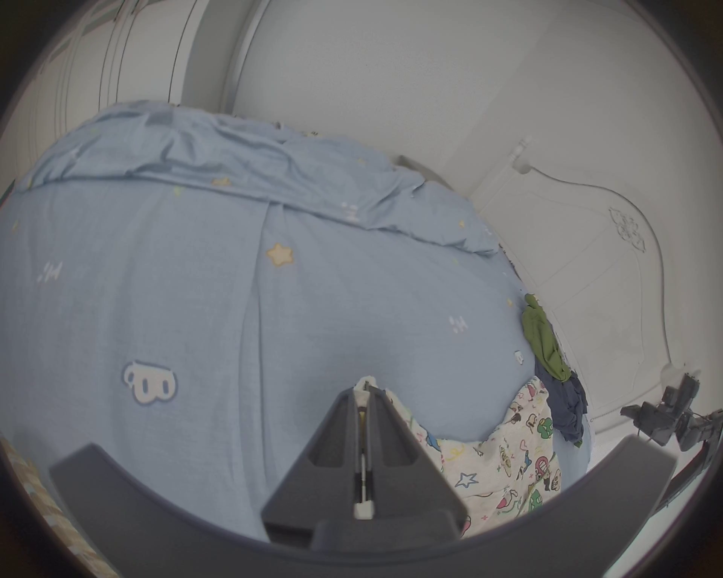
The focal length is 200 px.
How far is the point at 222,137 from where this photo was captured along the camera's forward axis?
252 millimetres

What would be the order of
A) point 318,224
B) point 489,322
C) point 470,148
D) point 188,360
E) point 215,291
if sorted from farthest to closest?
point 470,148, point 489,322, point 318,224, point 215,291, point 188,360

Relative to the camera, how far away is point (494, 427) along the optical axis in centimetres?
22.4

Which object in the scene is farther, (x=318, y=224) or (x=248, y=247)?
(x=318, y=224)

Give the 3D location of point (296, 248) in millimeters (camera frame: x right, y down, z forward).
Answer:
(-89, -56, 257)

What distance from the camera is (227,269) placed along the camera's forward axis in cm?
19.1

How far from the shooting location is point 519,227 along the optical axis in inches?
32.08

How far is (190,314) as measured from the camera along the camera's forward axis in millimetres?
147

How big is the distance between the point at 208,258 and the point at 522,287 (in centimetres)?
99.9

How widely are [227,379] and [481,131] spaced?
177.8cm

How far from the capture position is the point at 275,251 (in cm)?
23.7

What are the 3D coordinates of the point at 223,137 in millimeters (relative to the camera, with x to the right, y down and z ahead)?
(-251, -278, 253)

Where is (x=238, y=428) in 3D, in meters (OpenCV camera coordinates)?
(-0.096, 0.109, 0.117)

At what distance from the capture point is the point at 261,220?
10.19 inches

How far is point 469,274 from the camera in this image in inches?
18.69

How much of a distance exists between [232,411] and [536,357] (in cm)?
66.9

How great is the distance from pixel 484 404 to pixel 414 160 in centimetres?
154.8

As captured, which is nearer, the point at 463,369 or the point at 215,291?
the point at 215,291

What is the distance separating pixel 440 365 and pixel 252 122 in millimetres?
772

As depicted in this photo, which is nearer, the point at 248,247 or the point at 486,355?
the point at 248,247

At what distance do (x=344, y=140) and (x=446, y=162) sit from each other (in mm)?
1256

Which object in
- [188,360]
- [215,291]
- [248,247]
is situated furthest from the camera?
[248,247]

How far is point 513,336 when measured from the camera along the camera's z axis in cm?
41.1
